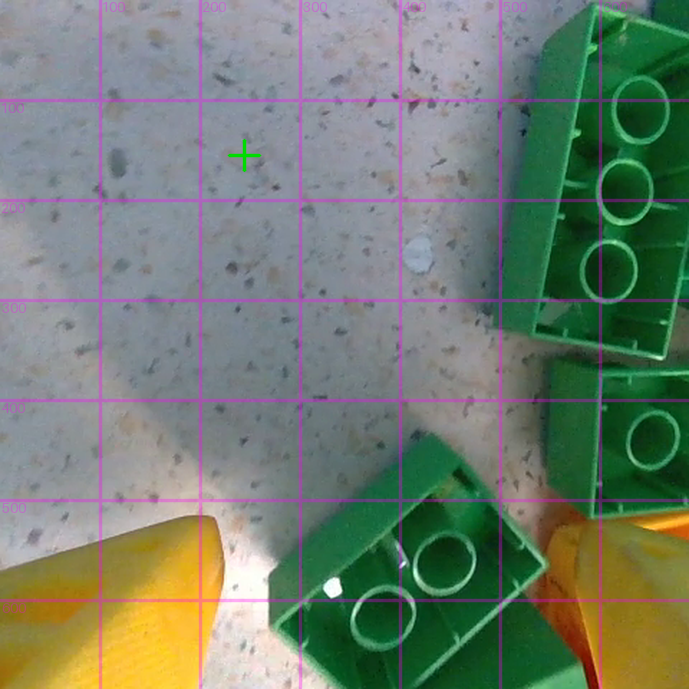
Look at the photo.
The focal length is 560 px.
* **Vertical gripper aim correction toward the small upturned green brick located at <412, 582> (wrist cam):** down
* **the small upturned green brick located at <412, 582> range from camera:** 12 cm
